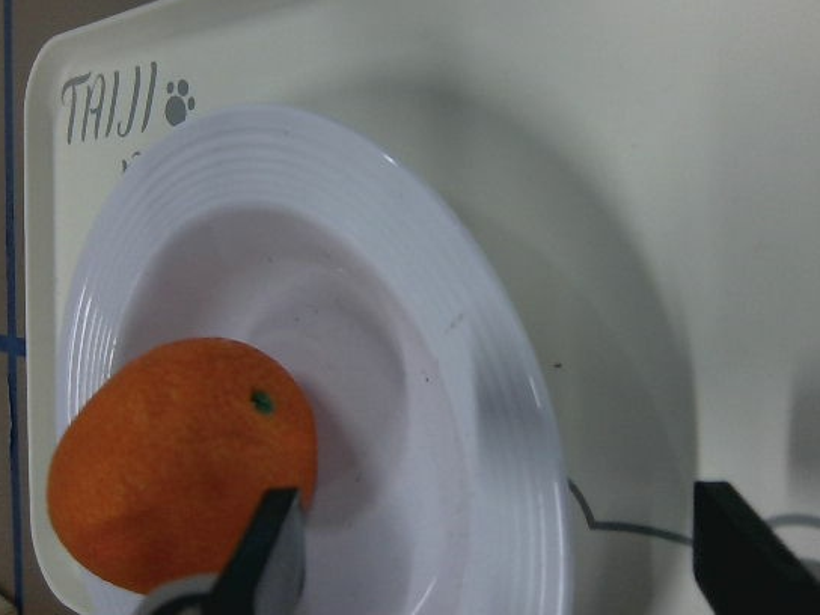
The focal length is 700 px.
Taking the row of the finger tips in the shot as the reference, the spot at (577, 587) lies below it.
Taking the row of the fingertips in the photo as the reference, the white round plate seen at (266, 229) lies above it.
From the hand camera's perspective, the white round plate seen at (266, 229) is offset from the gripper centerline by 0.060 m up.
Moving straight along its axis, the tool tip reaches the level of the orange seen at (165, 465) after 0.031 m.
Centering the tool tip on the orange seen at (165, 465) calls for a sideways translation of 0.088 m left.
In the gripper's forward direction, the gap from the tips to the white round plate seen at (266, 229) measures 0.066 m.
